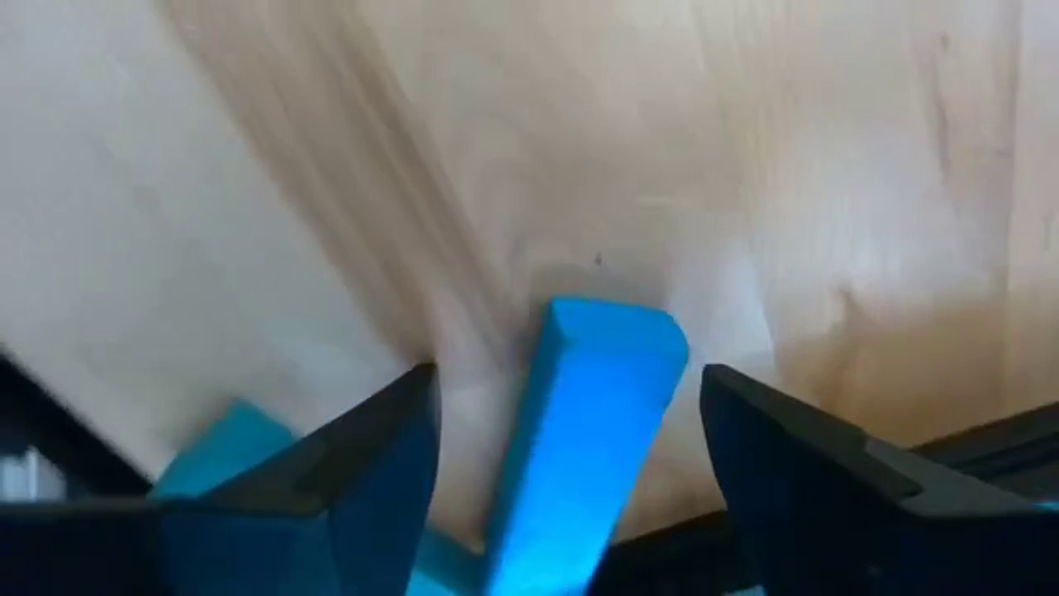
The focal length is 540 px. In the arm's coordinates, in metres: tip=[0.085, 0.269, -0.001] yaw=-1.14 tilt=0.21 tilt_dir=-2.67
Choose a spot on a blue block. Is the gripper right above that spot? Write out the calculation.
Blue block: at (591, 413)
Where the gripper would land: (580, 388)
Gap right in the picture ≈ 0.001 m
Gap up in the picture ≈ 0.004 m
Picture right, in the arm's axes = (cos(yaw), sin(yaw)) = (cos(-1.14), sin(-1.14)) = (0.418, -0.909)
Picture up, in the arm's axes = (-sin(yaw), cos(yaw)) = (0.909, 0.418)
Move = gap right · picture right + gap up · picture up = 0.001 · (0.418, -0.909) + 0.004 · (0.909, 0.418) = (0.004, 0.001) m
Target = tip + move = (0.085, 0.269) + (0.004, 0.001) = (0.089, 0.270) m
Distance to move = √(0.004² + 0.001²) = 0.004 m
Lined up (within 0.02 m)? 0.004 < 0.02, so yes
